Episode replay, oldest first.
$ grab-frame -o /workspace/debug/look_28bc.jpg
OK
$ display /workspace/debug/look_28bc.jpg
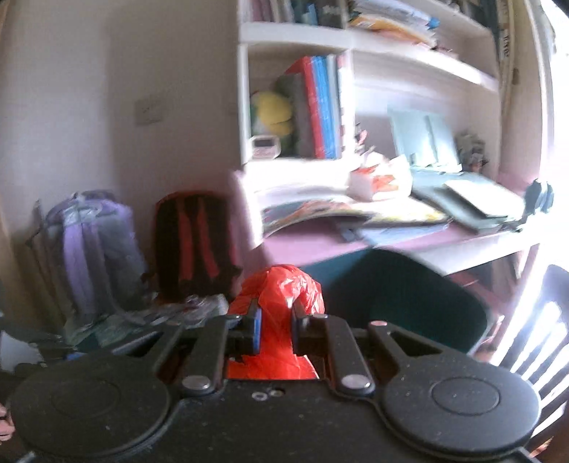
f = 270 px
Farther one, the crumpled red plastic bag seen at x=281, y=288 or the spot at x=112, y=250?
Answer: the spot at x=112, y=250
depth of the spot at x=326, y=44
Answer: 582 millimetres
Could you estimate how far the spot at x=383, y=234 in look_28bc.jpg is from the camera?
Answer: 432 millimetres
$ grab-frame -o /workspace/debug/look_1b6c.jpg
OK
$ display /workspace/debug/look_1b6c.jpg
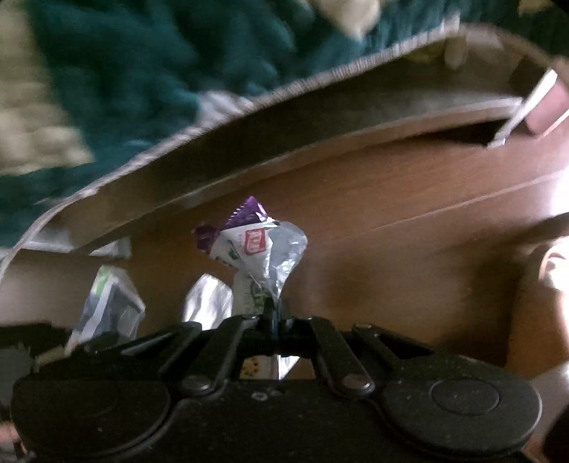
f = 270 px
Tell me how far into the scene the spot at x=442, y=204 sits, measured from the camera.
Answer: 258 millimetres
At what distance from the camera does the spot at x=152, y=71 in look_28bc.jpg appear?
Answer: 682 millimetres
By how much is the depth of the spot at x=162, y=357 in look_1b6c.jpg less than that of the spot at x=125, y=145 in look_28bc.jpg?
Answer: 676 millimetres
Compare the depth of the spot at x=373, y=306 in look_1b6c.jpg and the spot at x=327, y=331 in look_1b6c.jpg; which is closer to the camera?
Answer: the spot at x=327, y=331 in look_1b6c.jpg
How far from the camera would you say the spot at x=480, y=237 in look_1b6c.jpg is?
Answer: 248 millimetres
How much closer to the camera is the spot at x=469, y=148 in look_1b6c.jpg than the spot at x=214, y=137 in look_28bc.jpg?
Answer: 548 millimetres
